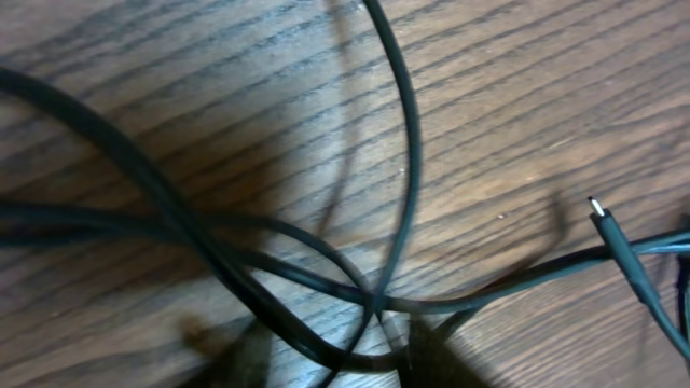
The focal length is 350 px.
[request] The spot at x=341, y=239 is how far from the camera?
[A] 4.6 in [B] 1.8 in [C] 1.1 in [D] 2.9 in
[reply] [A]
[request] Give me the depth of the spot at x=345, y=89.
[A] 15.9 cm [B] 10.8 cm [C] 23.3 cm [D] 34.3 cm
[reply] [B]
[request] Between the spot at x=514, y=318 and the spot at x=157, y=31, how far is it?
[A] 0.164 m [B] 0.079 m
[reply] [A]
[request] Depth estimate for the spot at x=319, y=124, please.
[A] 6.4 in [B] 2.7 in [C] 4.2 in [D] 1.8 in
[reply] [C]
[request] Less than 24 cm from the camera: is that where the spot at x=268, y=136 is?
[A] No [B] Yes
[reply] [B]
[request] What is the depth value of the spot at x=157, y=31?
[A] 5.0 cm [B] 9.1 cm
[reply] [B]
